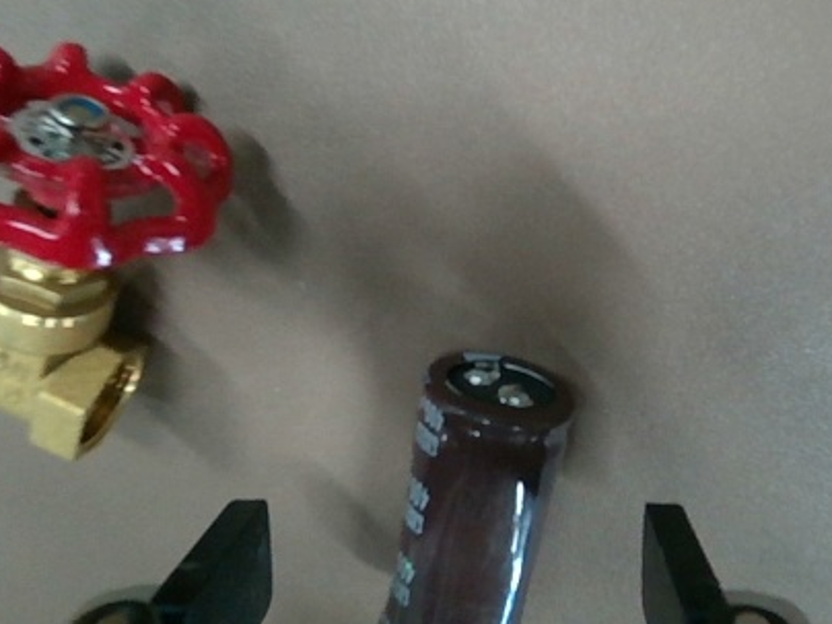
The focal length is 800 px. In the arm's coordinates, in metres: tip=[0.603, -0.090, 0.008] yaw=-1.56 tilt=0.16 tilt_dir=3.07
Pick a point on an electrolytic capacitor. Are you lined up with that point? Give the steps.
Electrolytic capacitor: at (478, 528)
Where the gripper would land: (454, 559)
Error right in the image: about 0.005 m
Error up in the image: about 0.015 m
Image right, in the arm's axes = (cos(yaw), sin(yaw)) = (cos(-1.56), sin(-1.56)) = (0.011, -1.000)
Image up, in the arm's axes = (-sin(yaw), cos(yaw)) = (1.000, 0.011)
Move = error right * image right + error up * image up = 0.005 * (0.011, -1.000) + 0.015 * (1.000, 0.011) = (0.015, -0.005) m
Target = tip + move = (0.603, -0.090) + (0.015, -0.005) = (0.618, -0.095) m
Length of the move = sqrt(0.015^2 + (-0.005)^2) = 0.016 m
Lined up (within 0.02 m)? 0.016 < 0.02, so yes
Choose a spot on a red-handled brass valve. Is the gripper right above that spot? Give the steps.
Red-handled brass valve: at (48, 229)
Where the gripper would land: (454, 559)
Error right in the image: about -0.055 m
Error up in the image: about 0.078 m
Image right, in the arm's axes = (cos(yaw), sin(yaw)) = (cos(-1.56), sin(-1.56)) = (0.011, -1.000)
Image up, in the arm's axes = (-sin(yaw), cos(yaw)) = (1.000, 0.011)
Move = error right * image right + error up * image up = -0.055 * (0.011, -1.000) + 0.078 * (1.000, 0.011) = (0.077, 0.056) m
Target = tip + move = (0.603, -0.090) + (0.077, 0.056) = (0.680, -0.034) m
Length of the move = sqrt(0.077^2 + 0.056^2) = 0.095 m
Lined up (within 0.02 m)? 0.095 >= 0.02, so no
